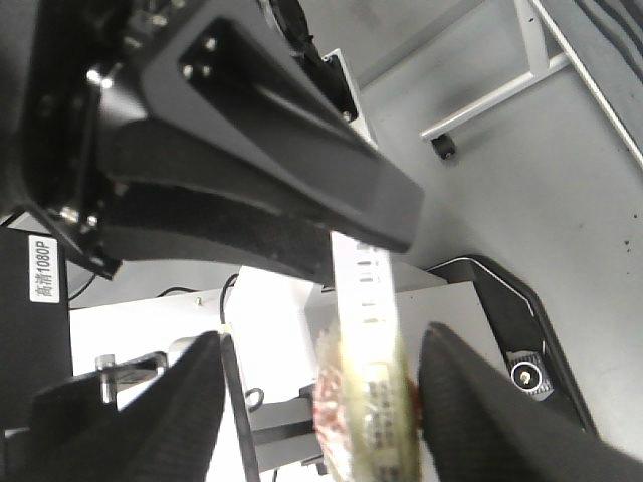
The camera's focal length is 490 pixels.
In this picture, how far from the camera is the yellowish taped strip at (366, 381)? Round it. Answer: 0.10 meters
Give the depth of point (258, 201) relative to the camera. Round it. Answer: 0.10 meters
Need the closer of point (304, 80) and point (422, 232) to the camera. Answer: point (304, 80)
